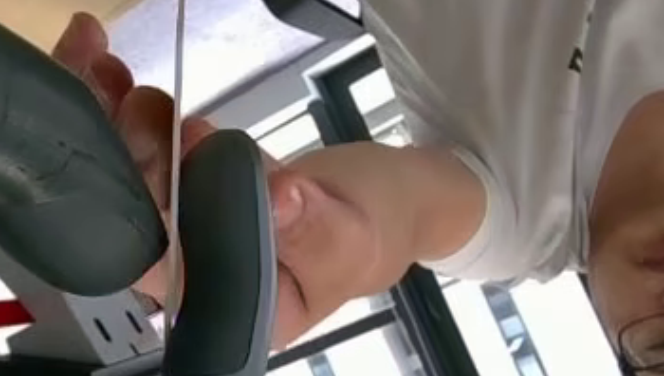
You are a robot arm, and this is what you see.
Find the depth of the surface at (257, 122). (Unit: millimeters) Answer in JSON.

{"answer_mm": 3877}

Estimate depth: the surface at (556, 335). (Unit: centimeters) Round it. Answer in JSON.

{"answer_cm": 373}

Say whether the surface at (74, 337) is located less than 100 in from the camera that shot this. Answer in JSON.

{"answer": true}

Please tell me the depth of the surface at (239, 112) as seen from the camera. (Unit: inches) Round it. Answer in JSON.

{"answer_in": 153}

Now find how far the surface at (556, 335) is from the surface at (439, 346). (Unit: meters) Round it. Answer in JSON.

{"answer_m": 0.49}

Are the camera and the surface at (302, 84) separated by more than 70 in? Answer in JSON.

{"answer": true}

